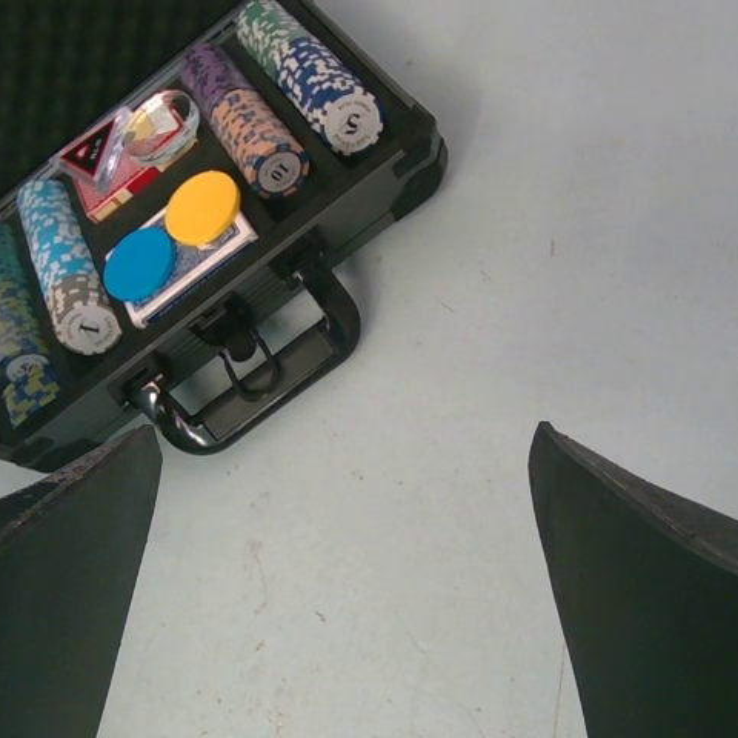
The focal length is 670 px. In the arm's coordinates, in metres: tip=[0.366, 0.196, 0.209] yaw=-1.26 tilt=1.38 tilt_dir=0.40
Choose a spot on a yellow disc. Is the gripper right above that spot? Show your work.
Yellow disc: pixel (205, 200)
Spot straight below the gripper: (517, 578)
Offset right in the picture: about -0.148 m
Offset up in the picture: about 0.221 m
Picture right, in the arm's axes = (cos(yaw), sin(yaw)) = (cos(-1.26), sin(-1.26)) = (0.306, -0.952)
Picture up, in the arm's axes = (-sin(yaw), cos(yaw)) = (0.952, 0.306)
Move = offset right * picture right + offset up * picture up = -0.148 * (0.306, -0.952) + 0.221 * (0.952, 0.306) = (0.165, 0.209) m
Goal = tip + move = (0.366, 0.196) + (0.165, 0.209) = (0.531, 0.405) m
Distance to move = sqrt(0.165^2 + 0.209^2) = 0.266 m
Lined up (within 0.02 m)? 0.266 >= 0.02, so no
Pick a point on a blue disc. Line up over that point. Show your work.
Blue disc: pixel (140, 260)
Spot straight below the gripper: (517, 578)
Offset right in the picture: about -0.192 m
Offset up in the picture: about 0.190 m
Picture right, in the arm's axes = (cos(yaw), sin(yaw)) = (cos(-1.26), sin(-1.26)) = (0.306, -0.952)
Picture up, in the arm's axes = (-sin(yaw), cos(yaw)) = (0.952, 0.306)
Move = offset right * picture right + offset up * picture up = -0.192 * (0.306, -0.952) + 0.190 * (0.952, 0.306) = (0.122, 0.241) m
Goal = tip + move = (0.366, 0.196) + (0.122, 0.241) = (0.488, 0.437) m
Distance to move = sqrt(0.122^2 + 0.241^2) = 0.270 m
Already lined up (within 0.02 m)? 0.270 >= 0.02, so no
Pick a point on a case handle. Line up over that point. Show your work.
Case handle: pixel (200, 434)
Spot straight below the gripper: (517, 578)
Offset right in the picture: about -0.170 m
Offset up in the picture: about 0.090 m
Picture right, in the arm's axes = (cos(yaw), sin(yaw)) = (cos(-1.26), sin(-1.26)) = (0.306, -0.952)
Picture up, in the arm's axes = (-sin(yaw), cos(yaw)) = (0.952, 0.306)
Move = offset right * picture right + offset up * picture up = -0.170 * (0.306, -0.952) + 0.090 * (0.952, 0.306) = (0.034, 0.189) m
Goal = tip + move = (0.366, 0.196) + (0.034, 0.189) = (0.400, 0.385) m
Distance to move = sqrt(0.034^2 + 0.189^2) = 0.192 m
Already lined up (within 0.02 m)? 0.192 >= 0.02, so no
